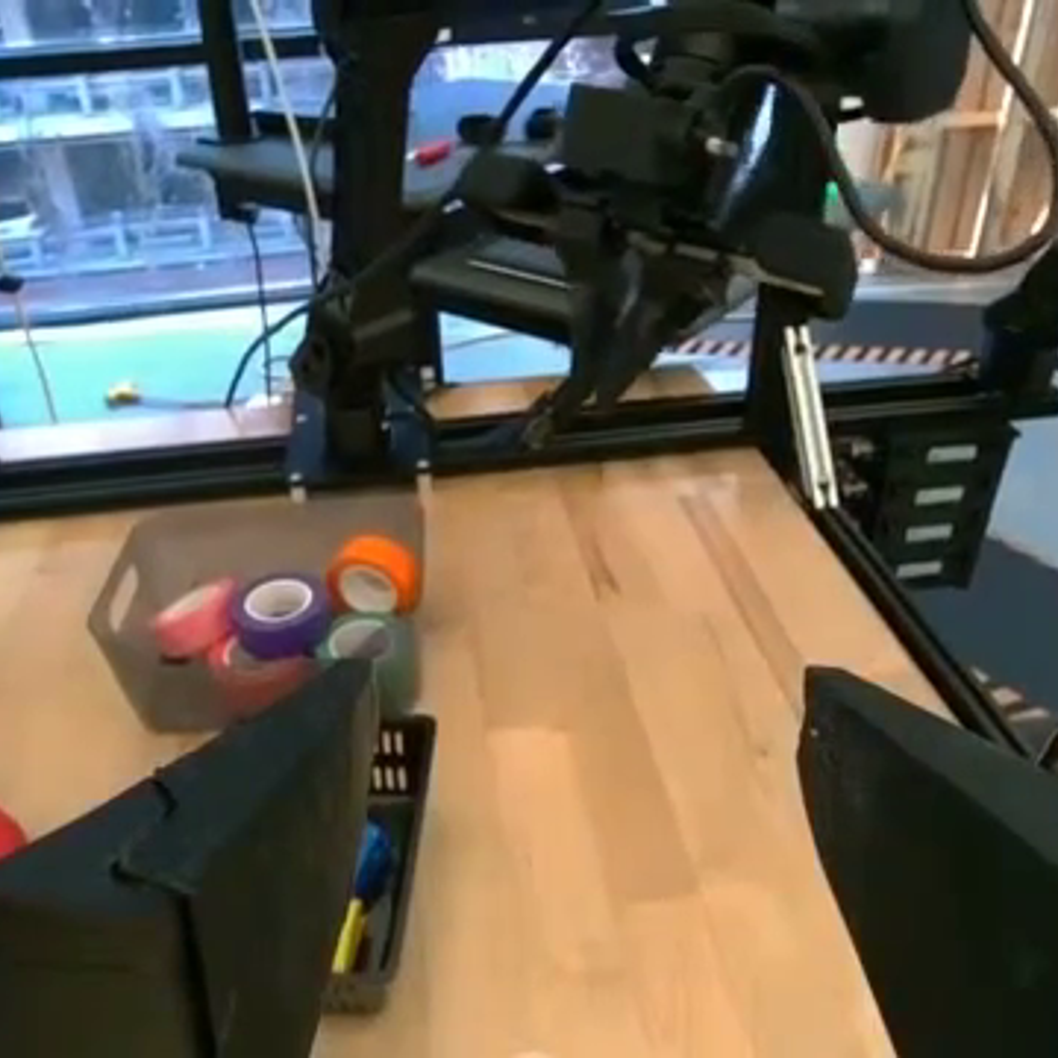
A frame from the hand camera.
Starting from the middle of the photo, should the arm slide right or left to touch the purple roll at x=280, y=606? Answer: left
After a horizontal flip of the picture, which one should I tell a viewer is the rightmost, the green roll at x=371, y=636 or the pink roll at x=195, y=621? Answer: the pink roll
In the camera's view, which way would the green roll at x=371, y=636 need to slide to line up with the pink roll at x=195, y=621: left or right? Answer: left
